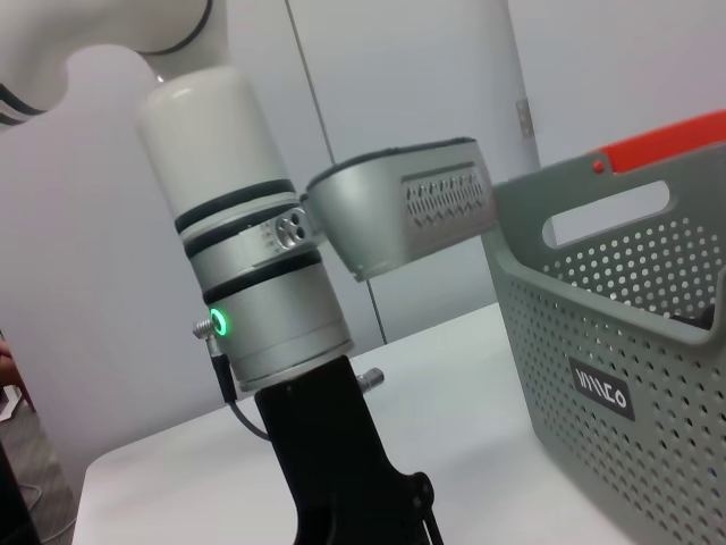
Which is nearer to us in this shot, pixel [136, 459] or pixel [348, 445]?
Pixel [348, 445]
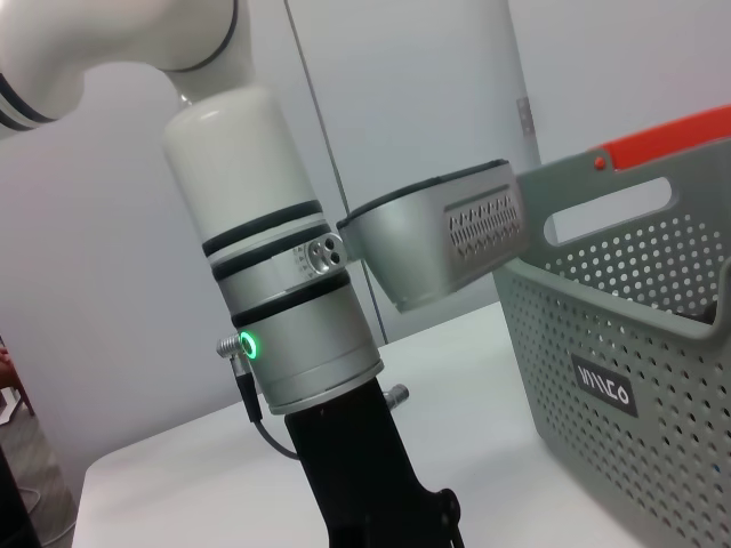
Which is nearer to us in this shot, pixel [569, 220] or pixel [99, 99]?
Pixel [99, 99]
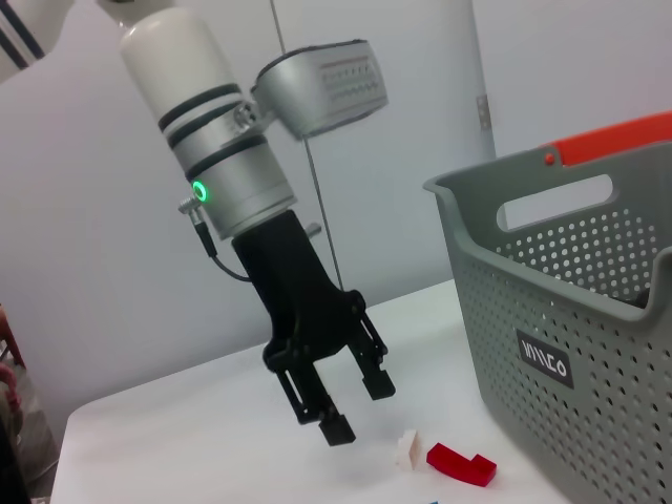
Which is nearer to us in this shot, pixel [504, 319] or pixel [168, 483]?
Pixel [504, 319]
